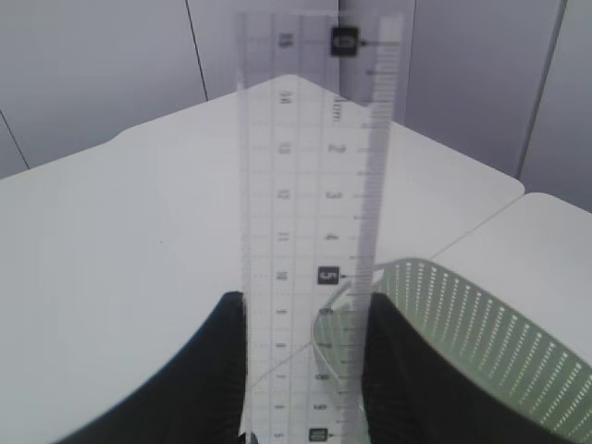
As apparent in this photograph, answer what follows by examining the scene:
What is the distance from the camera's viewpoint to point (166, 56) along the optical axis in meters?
0.954

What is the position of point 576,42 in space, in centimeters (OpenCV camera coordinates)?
(42.6, -25.1, 69.9)

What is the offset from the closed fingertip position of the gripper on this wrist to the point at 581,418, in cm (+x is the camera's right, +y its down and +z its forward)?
(21.2, 12.8, 22.4)

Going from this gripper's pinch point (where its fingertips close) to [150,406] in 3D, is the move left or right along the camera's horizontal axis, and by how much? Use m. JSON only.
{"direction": "left", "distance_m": 0.025}

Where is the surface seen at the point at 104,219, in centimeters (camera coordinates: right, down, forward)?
(-28.0, 1.9, 66.7)

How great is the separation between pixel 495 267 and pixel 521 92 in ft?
1.371

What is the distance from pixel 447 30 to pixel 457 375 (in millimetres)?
958

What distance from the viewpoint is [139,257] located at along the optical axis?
0.600 meters

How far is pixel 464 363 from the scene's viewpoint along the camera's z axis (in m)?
0.440

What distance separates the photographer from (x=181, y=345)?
488 millimetres

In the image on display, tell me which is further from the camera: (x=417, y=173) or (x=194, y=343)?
(x=417, y=173)

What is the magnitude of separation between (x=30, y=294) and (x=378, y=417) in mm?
577

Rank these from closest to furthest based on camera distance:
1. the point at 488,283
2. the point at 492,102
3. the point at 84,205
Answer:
the point at 488,283 → the point at 84,205 → the point at 492,102

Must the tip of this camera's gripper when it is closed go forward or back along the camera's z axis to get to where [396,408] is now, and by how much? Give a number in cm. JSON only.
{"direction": "back", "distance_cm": 3.3}

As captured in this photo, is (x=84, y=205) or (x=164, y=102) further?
(x=164, y=102)

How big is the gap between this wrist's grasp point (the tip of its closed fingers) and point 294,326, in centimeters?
0.8

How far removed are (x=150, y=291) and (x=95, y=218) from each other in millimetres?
187

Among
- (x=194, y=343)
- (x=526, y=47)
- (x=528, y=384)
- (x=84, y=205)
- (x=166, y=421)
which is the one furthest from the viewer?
(x=526, y=47)

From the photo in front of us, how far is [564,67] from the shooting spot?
730 millimetres

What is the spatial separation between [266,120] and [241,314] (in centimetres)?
4.7

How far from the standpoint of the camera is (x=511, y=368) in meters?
0.402

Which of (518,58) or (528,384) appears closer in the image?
(528,384)

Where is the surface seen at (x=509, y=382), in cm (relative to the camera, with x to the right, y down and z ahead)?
(18.8, 15.5, 40.6)

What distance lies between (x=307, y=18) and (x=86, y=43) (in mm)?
906

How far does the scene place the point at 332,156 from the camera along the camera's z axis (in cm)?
9.5

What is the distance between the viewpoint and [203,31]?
3.188 feet

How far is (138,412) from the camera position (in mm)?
69
